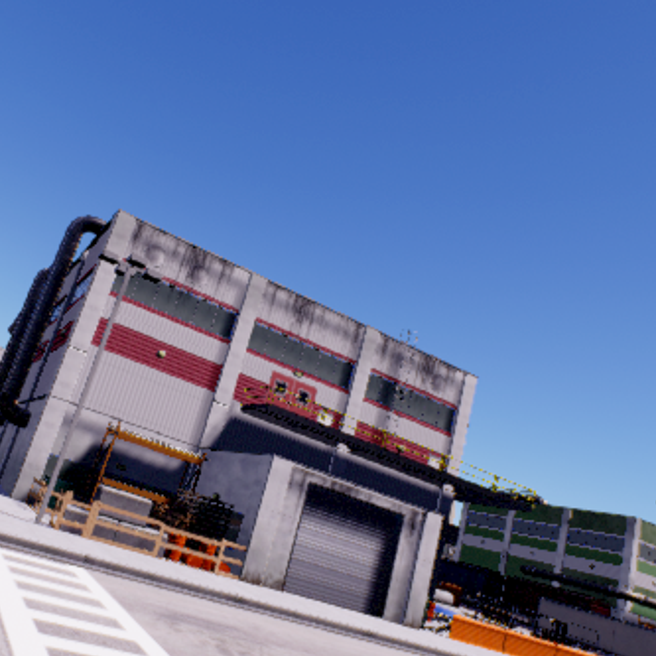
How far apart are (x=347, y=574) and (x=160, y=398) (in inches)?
479

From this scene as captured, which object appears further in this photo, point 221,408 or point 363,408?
point 363,408

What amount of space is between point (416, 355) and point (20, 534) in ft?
92.6

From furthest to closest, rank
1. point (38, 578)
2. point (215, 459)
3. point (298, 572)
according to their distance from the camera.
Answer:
point (215, 459)
point (298, 572)
point (38, 578)

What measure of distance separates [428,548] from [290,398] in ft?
35.4

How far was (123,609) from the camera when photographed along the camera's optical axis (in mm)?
12590

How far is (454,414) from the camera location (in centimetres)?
4173

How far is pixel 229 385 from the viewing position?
33035 millimetres

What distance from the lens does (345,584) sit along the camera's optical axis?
2666 centimetres

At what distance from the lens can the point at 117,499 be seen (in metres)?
21.6

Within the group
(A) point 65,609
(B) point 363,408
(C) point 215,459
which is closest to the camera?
(A) point 65,609

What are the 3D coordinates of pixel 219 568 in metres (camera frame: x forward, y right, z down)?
(23.24, -4.21, 9.10)

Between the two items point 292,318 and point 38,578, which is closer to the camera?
point 38,578

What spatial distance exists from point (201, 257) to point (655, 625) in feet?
212

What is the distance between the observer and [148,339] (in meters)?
31.1

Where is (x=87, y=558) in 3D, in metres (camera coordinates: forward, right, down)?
(16.50, -6.71, 6.44)

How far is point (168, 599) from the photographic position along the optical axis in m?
15.7

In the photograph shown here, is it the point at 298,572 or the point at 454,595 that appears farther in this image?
the point at 454,595

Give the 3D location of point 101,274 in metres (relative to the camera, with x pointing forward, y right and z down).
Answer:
(29.94, -11.42, -2.56)

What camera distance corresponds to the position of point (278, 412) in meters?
31.1

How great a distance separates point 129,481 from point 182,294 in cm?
1002

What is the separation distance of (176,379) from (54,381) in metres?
6.21

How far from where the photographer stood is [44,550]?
15890 mm
